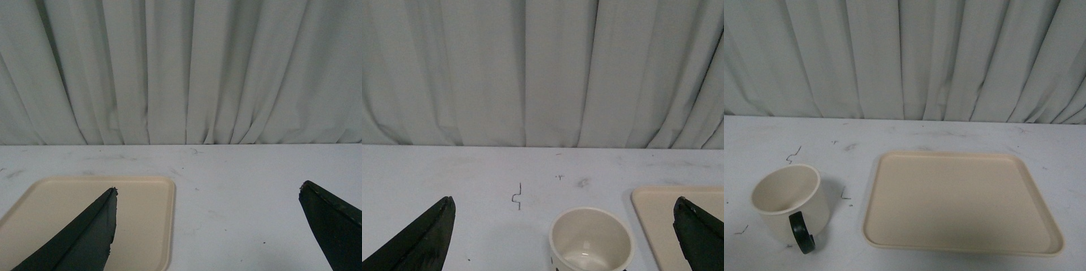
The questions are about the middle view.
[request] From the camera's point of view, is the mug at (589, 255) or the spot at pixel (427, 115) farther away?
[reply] spot at pixel (427, 115)
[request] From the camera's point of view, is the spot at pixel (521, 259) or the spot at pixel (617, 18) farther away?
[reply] spot at pixel (617, 18)
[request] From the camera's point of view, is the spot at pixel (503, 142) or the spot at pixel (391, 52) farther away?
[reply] spot at pixel (503, 142)
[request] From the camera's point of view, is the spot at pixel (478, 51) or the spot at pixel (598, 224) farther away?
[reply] spot at pixel (478, 51)
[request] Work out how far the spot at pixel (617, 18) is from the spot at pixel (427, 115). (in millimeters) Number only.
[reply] 405
